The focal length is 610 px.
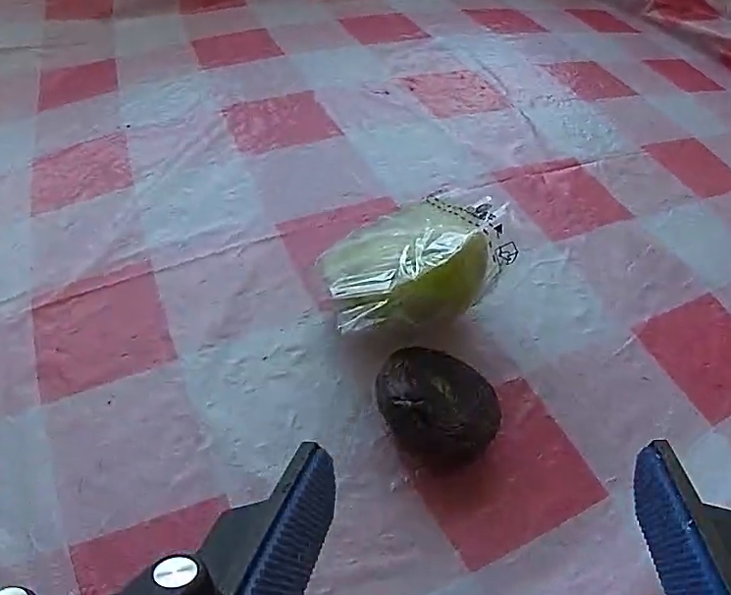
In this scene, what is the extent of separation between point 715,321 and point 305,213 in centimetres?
19.4

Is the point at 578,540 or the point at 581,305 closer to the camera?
the point at 578,540

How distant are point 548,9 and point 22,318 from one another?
19.58 inches

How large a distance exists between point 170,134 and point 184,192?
5.7 centimetres

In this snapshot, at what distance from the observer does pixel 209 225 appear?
26.5 centimetres

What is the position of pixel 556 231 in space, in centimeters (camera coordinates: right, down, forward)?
(9.0, -3.2, 27.5)

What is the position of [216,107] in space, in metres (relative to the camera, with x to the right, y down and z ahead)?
(-0.090, -0.109, 0.335)

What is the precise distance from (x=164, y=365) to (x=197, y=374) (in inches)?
0.56

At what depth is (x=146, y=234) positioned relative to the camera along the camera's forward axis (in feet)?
0.85

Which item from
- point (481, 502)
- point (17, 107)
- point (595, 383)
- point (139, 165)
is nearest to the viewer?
point (481, 502)

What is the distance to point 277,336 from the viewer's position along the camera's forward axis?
225mm

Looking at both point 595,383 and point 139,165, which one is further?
point 139,165

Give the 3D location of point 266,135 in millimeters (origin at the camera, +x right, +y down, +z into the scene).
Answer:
(-55, -86, 316)

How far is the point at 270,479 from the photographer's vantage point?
0.611ft

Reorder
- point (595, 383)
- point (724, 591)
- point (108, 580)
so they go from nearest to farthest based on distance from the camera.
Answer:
point (724, 591) < point (108, 580) < point (595, 383)

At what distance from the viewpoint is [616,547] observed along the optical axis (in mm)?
171

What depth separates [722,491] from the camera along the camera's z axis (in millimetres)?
181

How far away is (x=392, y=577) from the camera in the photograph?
166mm

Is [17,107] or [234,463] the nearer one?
[234,463]

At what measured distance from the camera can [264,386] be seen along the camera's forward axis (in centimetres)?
21.0

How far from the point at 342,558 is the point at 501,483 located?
5.8 cm

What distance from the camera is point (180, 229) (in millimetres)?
262
